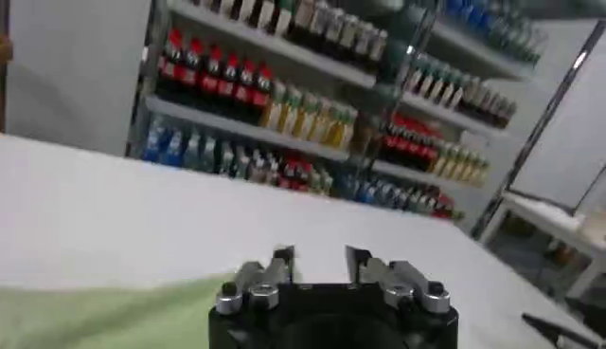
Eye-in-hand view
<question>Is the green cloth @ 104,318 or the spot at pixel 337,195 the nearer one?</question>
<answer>From the camera's viewpoint, the closer of the green cloth @ 104,318 and the spot at pixel 337,195 is the green cloth @ 104,318.</answer>
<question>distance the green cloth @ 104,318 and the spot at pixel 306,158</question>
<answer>The direct distance between the green cloth @ 104,318 and the spot at pixel 306,158 works out to 1.38 m.</answer>
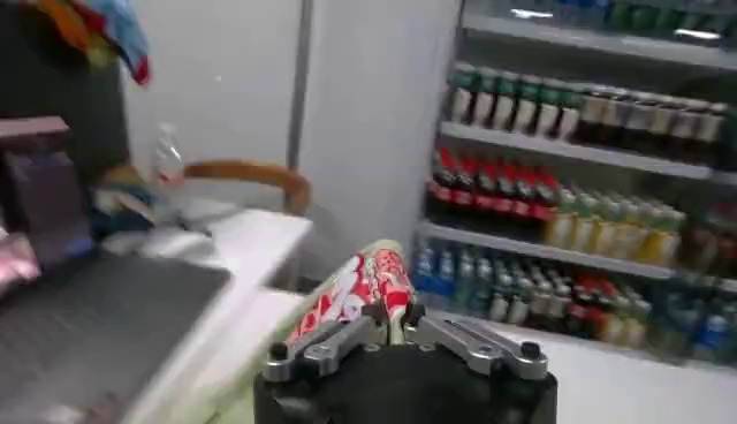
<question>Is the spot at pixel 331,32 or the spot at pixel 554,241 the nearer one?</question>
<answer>From the camera's viewpoint, the closer of the spot at pixel 331,32 and the spot at pixel 554,241 is the spot at pixel 554,241.</answer>
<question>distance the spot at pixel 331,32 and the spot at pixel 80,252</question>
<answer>The direct distance between the spot at pixel 331,32 and the spot at pixel 80,252 works out to 1.49 m.</answer>
